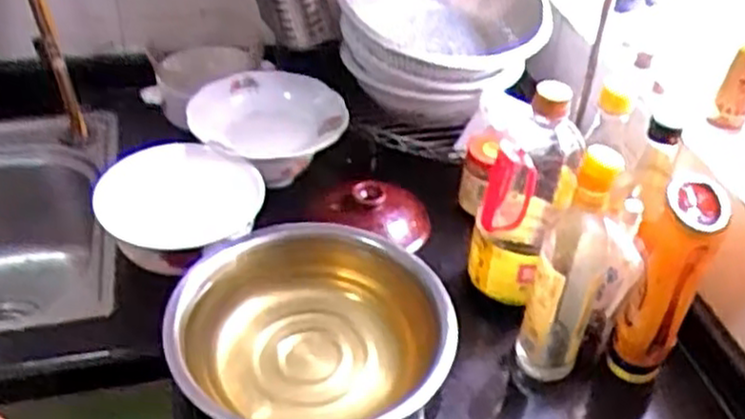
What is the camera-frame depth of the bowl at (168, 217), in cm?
85.0
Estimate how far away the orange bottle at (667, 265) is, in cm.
70.5
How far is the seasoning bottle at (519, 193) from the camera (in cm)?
77.3
